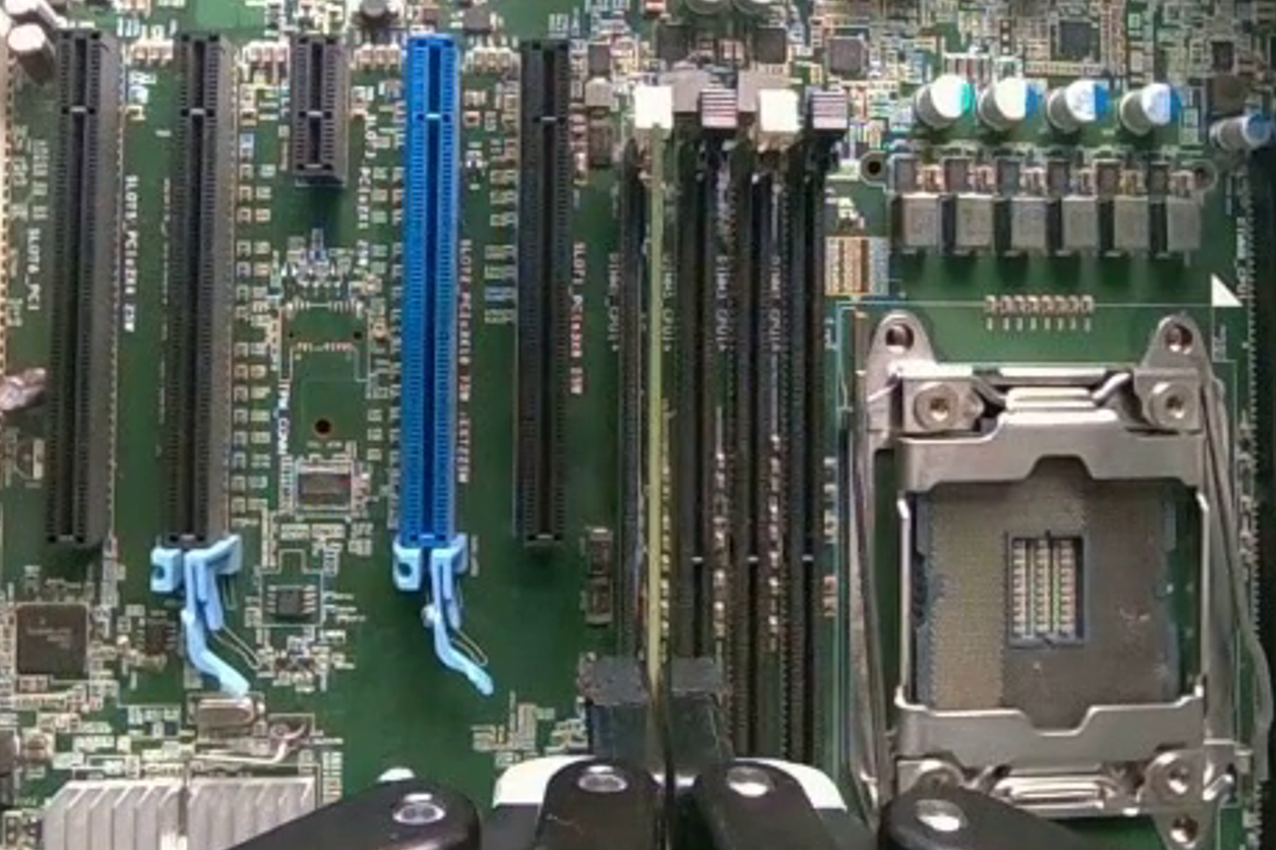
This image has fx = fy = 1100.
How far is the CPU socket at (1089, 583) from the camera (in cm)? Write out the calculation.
True span ≈ 7.9 cm
Edges: (850, 579), (1240, 587)
Span in pixels = sqrt((1240 - 850)^2 + (587 - 579)^2) = 390 px
Depth = focal length * true span / span in pixels = 1100 * 7.9 / 390 = 22.3 cm
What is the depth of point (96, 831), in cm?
19.0
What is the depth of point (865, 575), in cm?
20.7
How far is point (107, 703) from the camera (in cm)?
19.8
